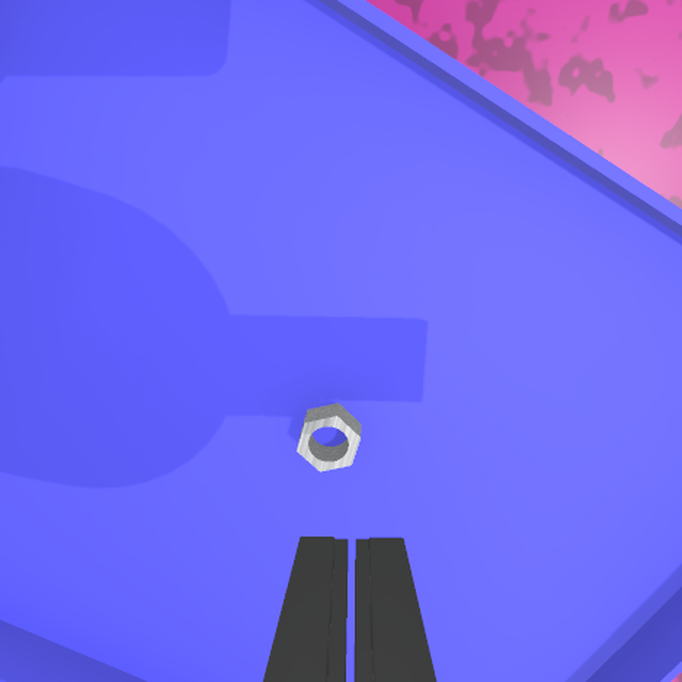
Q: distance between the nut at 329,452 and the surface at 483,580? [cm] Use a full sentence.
The distance separating the nut at 329,452 and the surface at 483,580 is roughly 5.5 cm.
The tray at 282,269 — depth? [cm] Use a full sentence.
The z-distance from the camera to the tray at 282,269 is 12.7 cm.
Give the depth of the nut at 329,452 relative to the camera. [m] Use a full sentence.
The camera sees the nut at 329,452 at a depth of 0.138 m.
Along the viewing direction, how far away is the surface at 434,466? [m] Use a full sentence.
The camera is separated from the surface at 434,466 by 0.142 m.
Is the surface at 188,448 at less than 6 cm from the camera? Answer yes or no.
No
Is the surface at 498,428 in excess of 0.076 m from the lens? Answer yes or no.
Yes
